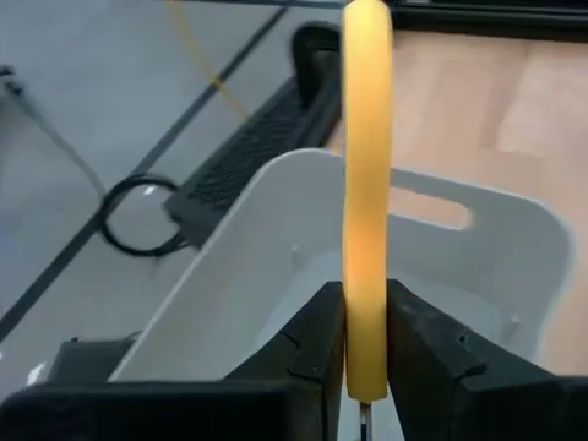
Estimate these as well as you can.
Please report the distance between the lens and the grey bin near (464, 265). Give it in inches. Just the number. 7.7
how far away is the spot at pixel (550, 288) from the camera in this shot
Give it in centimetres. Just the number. 14.8
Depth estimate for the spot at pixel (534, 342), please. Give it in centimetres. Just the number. 14.6
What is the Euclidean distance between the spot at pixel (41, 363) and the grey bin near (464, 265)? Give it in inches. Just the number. 53.8
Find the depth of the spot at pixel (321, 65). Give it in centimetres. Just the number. 36.1
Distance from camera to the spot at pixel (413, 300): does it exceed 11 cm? no
